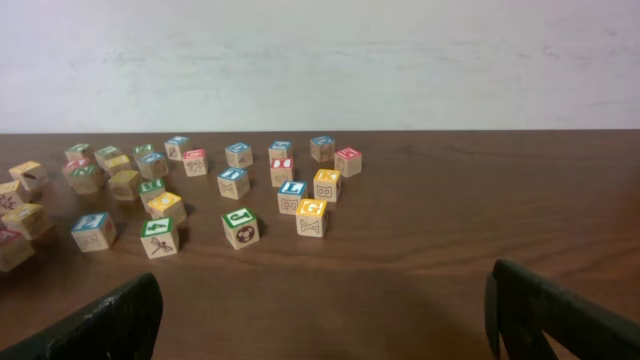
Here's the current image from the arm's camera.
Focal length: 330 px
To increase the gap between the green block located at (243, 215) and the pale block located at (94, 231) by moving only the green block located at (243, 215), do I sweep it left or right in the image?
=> right
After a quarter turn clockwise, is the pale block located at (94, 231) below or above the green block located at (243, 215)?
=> above
